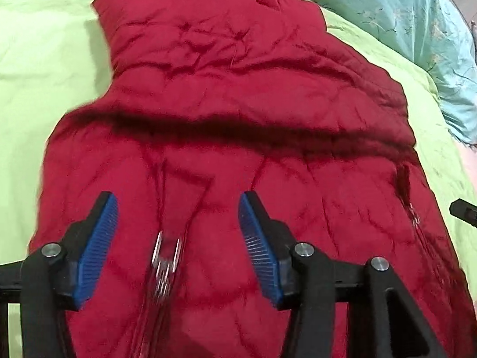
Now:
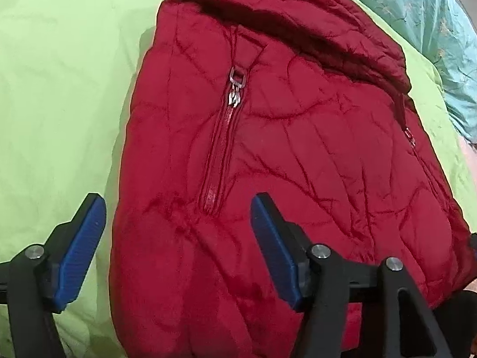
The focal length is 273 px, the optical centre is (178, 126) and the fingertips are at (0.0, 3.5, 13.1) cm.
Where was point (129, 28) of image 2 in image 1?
[23, 168]
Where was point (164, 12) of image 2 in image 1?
[50, 162]
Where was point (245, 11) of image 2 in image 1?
[179, 122]
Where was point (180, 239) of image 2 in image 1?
out of view
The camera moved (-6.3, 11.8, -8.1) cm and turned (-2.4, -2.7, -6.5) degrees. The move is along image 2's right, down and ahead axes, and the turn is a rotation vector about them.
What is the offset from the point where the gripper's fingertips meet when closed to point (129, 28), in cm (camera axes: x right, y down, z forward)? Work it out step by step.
In image 1: (23, 168)
Lens distortion: too large to triangulate
Depth ≈ 27.5 cm
Right of the camera ≈ -5.2 cm
Down from the camera ≈ -10.5 cm
Offset = (right, down, depth) - fingertips = (-5.2, -10.5, 27.5) - (0.0, 3.5, 13.1) = (-5.2, -14.0, 14.4) cm
If I closed now, would that point be between the fingertips? no
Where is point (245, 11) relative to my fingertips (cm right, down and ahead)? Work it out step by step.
In image 1: (179, 122)
Lens distortion: too large to triangulate
Depth ≈ 28.0 cm
Right of the camera ≈ 7.5 cm
Down from the camera ≈ -12.9 cm
Offset = (right, down, depth) - fingertips = (7.5, -12.9, 28.0) - (0.0, 3.5, 13.1) = (7.5, -16.4, 14.9) cm
If I closed now, would that point be between the fingertips? no
